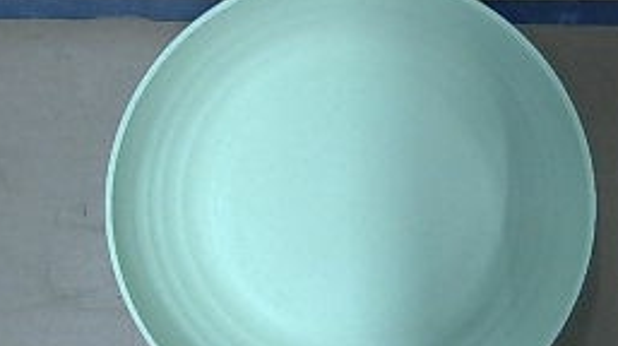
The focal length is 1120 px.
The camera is 474 mm above the table.
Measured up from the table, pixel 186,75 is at 17 mm.
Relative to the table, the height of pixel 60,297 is 0 mm.
